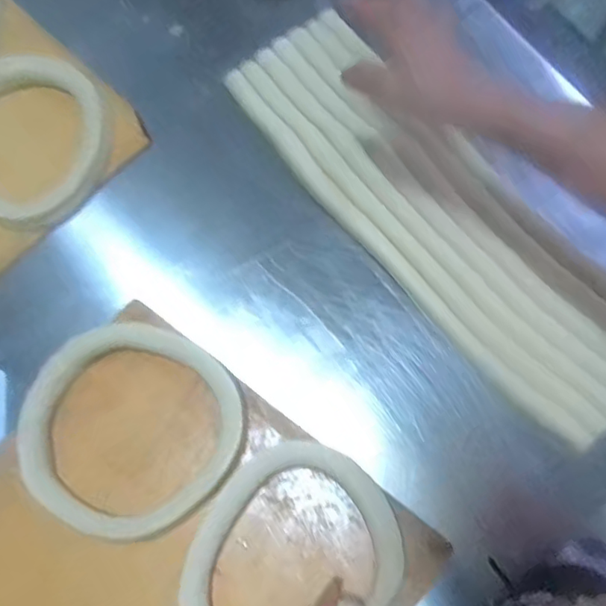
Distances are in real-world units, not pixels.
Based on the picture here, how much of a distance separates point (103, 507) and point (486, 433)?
0.400 m

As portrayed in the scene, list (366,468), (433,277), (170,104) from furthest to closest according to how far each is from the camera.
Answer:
(170,104) > (433,277) > (366,468)

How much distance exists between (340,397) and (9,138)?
1.539 feet

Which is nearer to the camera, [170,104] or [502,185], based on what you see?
[502,185]

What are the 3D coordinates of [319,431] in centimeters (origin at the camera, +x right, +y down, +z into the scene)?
(1.7, 13.0, 55.5)

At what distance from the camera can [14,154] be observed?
0.674 meters

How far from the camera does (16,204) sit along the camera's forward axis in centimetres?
67.7

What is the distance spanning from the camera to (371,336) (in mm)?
604

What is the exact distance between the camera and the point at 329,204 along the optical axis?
64.0cm

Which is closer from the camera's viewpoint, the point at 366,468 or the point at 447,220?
the point at 366,468

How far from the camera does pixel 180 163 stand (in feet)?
2.343

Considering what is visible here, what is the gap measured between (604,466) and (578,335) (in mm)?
137

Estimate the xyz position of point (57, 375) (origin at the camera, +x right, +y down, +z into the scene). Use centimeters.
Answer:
(-24.9, 7.6, 58.9)

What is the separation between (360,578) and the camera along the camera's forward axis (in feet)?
1.692

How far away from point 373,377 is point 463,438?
0.113m

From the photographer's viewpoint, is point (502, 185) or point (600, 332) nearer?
point (600, 332)

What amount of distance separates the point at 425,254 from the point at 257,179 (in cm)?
22.6

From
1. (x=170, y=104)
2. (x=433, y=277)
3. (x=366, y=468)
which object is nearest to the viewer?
(x=366, y=468)

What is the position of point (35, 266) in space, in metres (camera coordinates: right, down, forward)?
(-0.304, -0.040, 0.674)

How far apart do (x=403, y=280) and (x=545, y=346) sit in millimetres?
166

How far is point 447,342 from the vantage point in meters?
0.588

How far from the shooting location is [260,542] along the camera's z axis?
0.547 m

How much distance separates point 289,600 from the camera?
0.523 m
